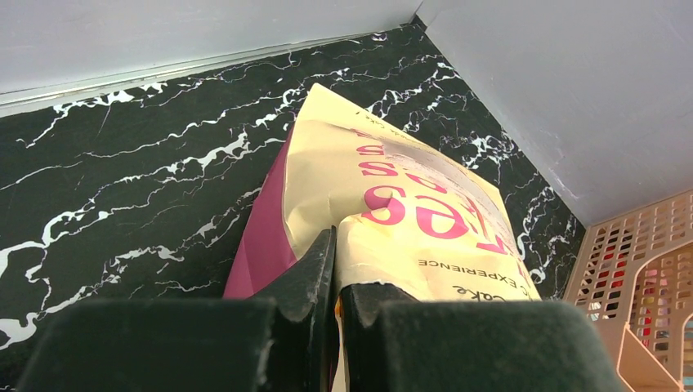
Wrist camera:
Which of the two, the point at (213, 242) or the point at (580, 175), is further from the camera?
A: the point at (213, 242)
B: the point at (580, 175)
-> B: the point at (580, 175)
How long would a straight line from the point at (226, 102) to the point at (580, 175) be?
A: 57.1 centimeters
B: 27.2 centimeters
-> A: 57.1 centimeters
The point at (271, 44) or the point at (154, 45): which one is nearer the camera?
A: the point at (271, 44)
B: the point at (154, 45)
-> B: the point at (154, 45)
What's the straight distance from the point at (213, 242) over to the point at (271, 44)?
A: 28.3 centimeters
B: 14.9 centimeters
-> A: 28.3 centimeters
